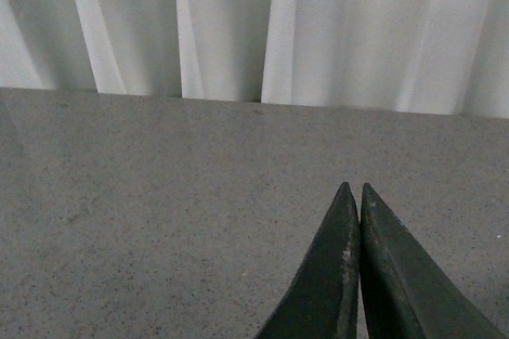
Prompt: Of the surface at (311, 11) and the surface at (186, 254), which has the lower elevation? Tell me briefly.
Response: The one that's lower is the surface at (186, 254).

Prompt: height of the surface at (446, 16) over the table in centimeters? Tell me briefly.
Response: Relative to the table, the height of the surface at (446, 16) is 16 cm.

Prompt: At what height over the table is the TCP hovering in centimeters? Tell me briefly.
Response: The fingertips are 26 cm off the table.

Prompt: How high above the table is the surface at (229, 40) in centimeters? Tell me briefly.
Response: The surface at (229, 40) is 10 cm above the table.

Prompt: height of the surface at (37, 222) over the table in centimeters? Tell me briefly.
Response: Measured up from the table, the surface at (37, 222) is at 0 cm.

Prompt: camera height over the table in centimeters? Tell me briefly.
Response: The lens's height over the table is 33 cm.

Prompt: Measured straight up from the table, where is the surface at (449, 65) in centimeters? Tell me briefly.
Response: Relative to the table, the height of the surface at (449, 65) is 8 cm.

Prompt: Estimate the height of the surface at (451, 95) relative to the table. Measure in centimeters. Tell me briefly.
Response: Measured up from the table, the surface at (451, 95) is at 3 cm.

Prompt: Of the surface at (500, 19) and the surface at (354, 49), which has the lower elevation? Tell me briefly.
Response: Of the surface at (500, 19) and the surface at (354, 49), the surface at (354, 49) is lower.

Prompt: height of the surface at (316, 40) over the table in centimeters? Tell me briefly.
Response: Measured up from the table, the surface at (316, 40) is at 11 cm.

